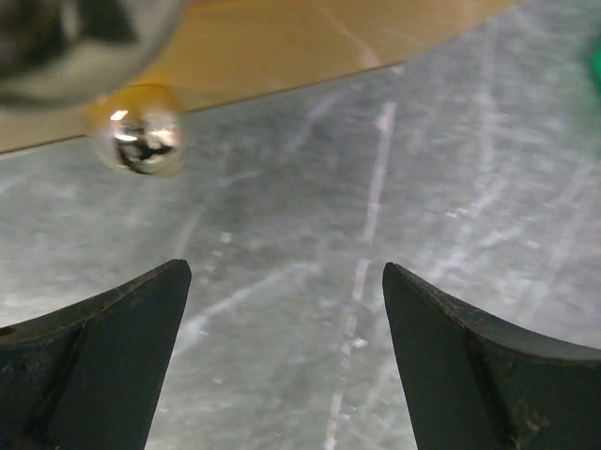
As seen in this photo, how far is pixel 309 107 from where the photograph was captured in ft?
0.78

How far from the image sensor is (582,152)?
0.32 metres

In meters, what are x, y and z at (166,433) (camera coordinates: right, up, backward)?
(-0.088, -0.137, -0.241)

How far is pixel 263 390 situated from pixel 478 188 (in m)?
0.22

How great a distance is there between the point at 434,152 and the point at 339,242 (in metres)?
0.10

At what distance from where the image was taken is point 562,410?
0.06 metres

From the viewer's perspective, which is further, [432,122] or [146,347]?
[432,122]

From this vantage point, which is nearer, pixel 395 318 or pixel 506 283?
pixel 395 318

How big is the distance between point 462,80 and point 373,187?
0.11m

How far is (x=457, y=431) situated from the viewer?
87 millimetres

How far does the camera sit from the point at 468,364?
82 millimetres

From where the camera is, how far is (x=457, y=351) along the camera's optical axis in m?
0.09

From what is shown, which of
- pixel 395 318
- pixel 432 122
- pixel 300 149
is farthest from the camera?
pixel 432 122

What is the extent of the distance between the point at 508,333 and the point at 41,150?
0.751 ft

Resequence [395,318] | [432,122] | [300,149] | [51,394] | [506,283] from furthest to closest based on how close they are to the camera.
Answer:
[506,283] → [432,122] → [300,149] → [395,318] → [51,394]

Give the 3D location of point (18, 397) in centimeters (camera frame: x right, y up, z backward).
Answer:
(-4.8, -2.9, -6.3)

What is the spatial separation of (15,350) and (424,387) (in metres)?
0.10

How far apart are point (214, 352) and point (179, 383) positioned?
0.03 m

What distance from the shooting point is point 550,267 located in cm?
32.5

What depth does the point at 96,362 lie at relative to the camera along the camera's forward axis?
8.6 cm

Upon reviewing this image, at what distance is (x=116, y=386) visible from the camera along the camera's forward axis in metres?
0.10

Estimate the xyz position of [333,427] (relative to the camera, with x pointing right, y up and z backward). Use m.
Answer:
(0.026, -0.153, -0.280)

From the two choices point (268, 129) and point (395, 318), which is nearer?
point (395, 318)
